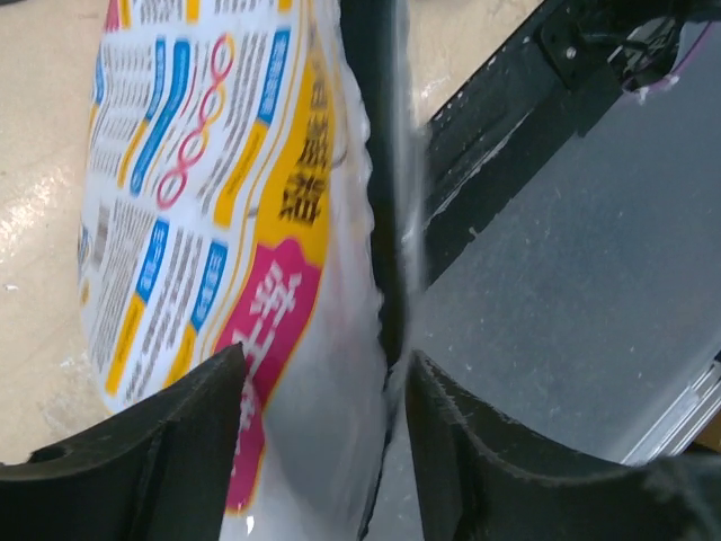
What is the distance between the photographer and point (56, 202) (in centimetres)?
33.9

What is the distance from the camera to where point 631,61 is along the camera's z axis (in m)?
0.47

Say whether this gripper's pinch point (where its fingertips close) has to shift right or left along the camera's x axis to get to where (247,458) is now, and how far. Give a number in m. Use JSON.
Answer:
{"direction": "left", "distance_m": 0.024}

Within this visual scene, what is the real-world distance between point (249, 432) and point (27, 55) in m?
0.31

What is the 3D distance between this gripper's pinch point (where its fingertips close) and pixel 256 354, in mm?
22

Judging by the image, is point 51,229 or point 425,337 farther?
point 425,337

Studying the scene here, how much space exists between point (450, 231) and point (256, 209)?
31.8cm

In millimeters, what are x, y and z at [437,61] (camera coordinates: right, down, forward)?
(66, -179, 416)

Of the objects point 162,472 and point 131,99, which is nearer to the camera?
point 162,472

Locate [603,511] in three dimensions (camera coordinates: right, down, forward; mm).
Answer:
(21, 21, 43)

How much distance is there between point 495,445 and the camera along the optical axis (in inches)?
3.00

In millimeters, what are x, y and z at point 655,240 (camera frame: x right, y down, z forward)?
(332, -34, 549)

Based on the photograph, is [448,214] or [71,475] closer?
[71,475]

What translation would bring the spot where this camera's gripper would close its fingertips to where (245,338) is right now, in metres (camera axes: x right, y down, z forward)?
(-0.026, -0.004, 0.006)

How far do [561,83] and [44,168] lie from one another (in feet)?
1.45

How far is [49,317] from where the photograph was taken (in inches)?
13.96

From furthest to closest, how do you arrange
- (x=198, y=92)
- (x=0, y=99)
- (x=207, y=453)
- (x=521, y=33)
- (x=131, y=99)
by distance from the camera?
(x=521, y=33)
(x=0, y=99)
(x=131, y=99)
(x=198, y=92)
(x=207, y=453)

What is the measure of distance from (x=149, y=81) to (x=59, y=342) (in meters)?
0.24

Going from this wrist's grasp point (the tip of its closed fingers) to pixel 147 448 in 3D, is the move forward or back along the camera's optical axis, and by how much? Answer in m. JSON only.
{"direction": "back", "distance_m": 0.074}

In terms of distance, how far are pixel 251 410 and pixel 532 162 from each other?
40.2cm

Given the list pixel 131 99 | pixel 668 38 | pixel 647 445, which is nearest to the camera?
pixel 131 99

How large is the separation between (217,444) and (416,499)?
0.46 m

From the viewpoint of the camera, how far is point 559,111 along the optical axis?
1.518 feet

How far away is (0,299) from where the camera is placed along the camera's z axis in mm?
341

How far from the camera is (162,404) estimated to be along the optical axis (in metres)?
0.09

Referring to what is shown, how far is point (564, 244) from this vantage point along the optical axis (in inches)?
19.86

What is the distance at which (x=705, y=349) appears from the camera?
0.63 meters
